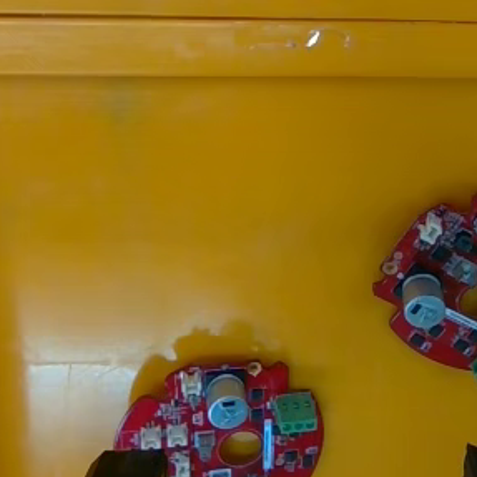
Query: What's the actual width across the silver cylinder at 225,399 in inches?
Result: 0.6 inches
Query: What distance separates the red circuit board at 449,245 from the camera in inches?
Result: 10.1 inches
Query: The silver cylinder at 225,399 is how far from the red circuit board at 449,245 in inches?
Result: 4.3 inches
